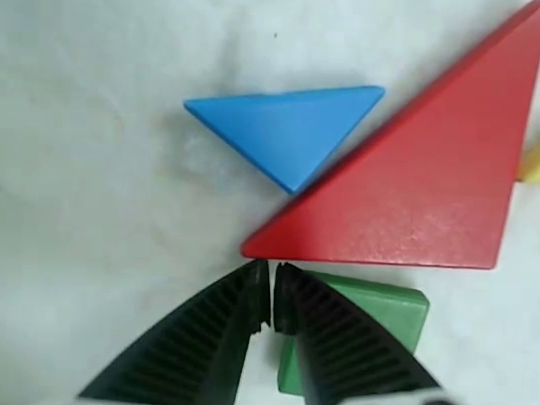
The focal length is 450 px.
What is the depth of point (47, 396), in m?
0.134
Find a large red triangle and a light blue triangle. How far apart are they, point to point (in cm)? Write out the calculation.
Large red triangle: at (431, 189), depth ≈ 11.9 cm
Light blue triangle: at (280, 129), depth ≈ 10.9 cm
Offset in the image plane ≈ 4.2 cm
Depth offset = 11.9 - 10.9 = 1.0 cm
Straight-line distance = √(offset in the image plane² + depth offset²) = √(4.2² + 1.0²) = 4.3 cm
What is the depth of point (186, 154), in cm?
11.8
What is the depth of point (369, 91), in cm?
10.9
